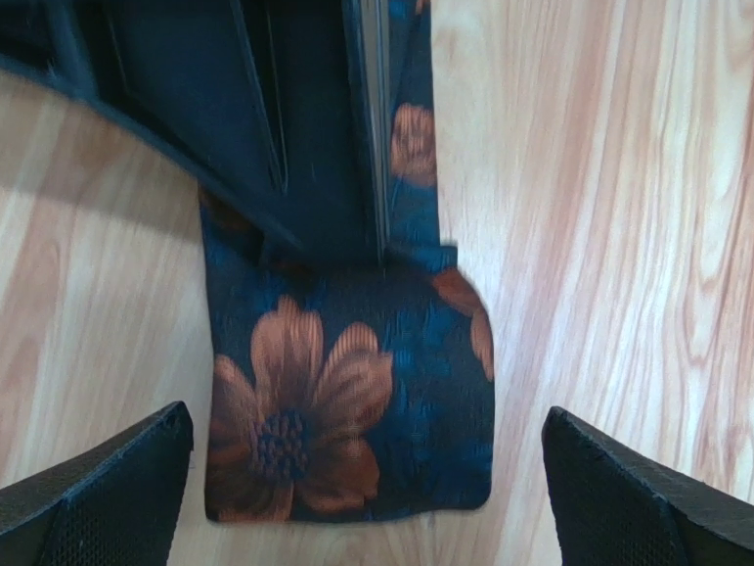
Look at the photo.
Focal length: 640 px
- How far are the fingers' ends from the fabric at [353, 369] in centimeters? No need to be exact.
= 2
